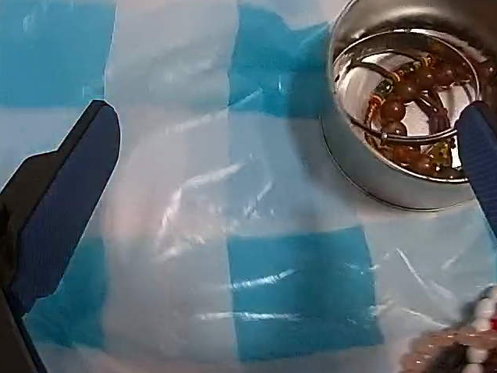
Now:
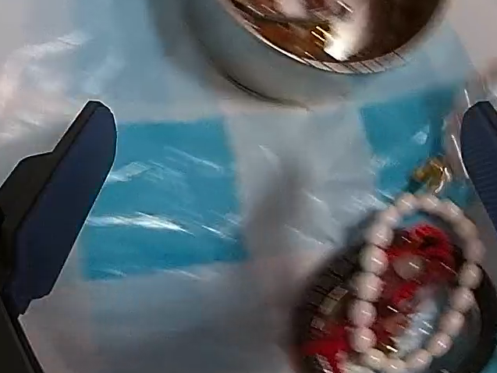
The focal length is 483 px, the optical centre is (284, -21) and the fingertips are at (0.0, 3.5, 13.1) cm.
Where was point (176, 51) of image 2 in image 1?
[319, 173]
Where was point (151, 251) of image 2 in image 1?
[295, 339]
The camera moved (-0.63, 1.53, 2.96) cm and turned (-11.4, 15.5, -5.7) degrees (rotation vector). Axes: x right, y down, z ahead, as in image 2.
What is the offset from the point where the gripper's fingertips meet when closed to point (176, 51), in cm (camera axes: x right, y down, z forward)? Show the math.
Match in image 1: (319, 173)
Lens distortion: too large to triangulate
Depth ≈ 17.8 cm
Right of the camera = (x − centre x) × depth / focal length = (176 − 284) × 17.8 / 483 = -4.0 cm
Down from the camera = (y − centre y) × depth / focal length = (51 − (-21)) × 17.8 / 483 = 2.7 cm
Offset = (right, down, depth) − fingertips = (-4.0, 2.7, 17.8) − (0.0, 3.5, 13.1) = (-4.0, -0.8, 4.7) cm
Between the fingers? no
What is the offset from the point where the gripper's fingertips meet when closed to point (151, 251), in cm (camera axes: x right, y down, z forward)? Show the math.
Match in image 1: (295, 339)
Lens distortion: too large to triangulate
Depth ≈ 13.2 cm
Right of the camera ≈ -4.2 cm
Down from the camera ≈ 8.7 cm
Offset = (right, down, depth) − fingertips = (-4.2, 8.7, 13.2) − (0.0, 3.5, 13.1) = (-4.2, 5.2, 0.1) cm
Between the fingers? no
